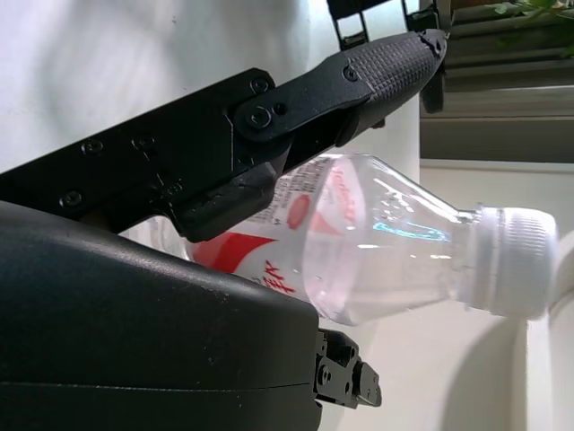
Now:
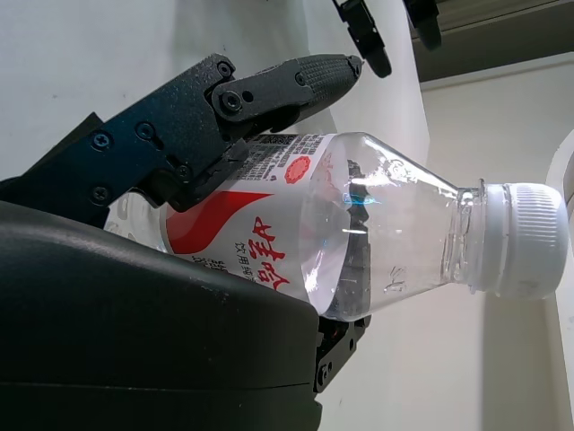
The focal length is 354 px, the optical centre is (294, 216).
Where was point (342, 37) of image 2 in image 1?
hidden
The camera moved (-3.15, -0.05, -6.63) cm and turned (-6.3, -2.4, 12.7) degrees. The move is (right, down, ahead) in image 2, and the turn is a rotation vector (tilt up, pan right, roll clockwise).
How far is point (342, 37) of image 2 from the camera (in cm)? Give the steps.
Match in image 1: hidden, so can't triangulate
Estimated depth ≈ 47.0 cm
